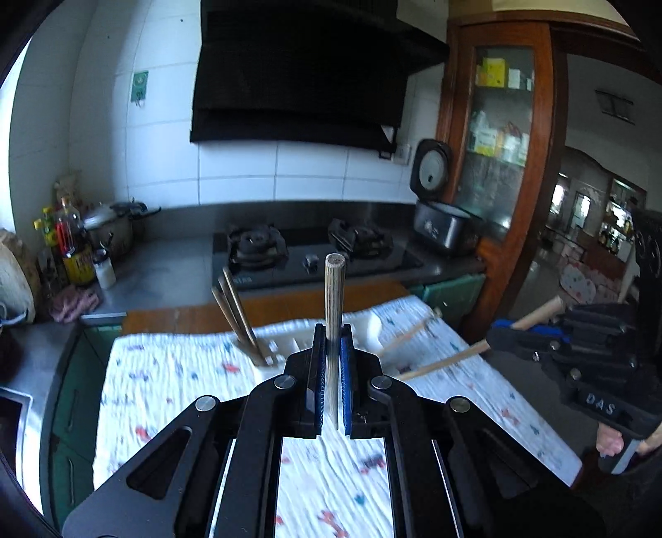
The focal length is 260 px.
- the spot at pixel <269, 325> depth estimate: 545 millimetres
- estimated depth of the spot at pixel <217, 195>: 960 millimetres
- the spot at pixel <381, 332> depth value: 562 millimetres
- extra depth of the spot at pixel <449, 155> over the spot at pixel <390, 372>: 655 millimetres
